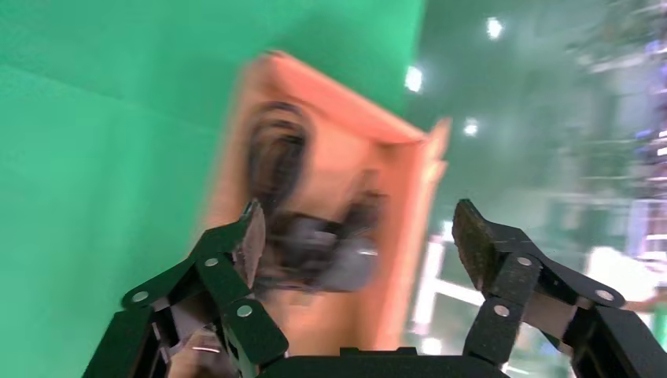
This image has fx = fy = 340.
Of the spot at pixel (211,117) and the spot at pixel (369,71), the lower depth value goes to the spot at pixel (211,117).
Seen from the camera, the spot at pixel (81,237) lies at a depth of 21.2 cm.
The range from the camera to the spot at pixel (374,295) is 36.1 cm.
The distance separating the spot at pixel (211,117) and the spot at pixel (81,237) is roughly 11.8 cm.
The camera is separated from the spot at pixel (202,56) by 25.8 cm.
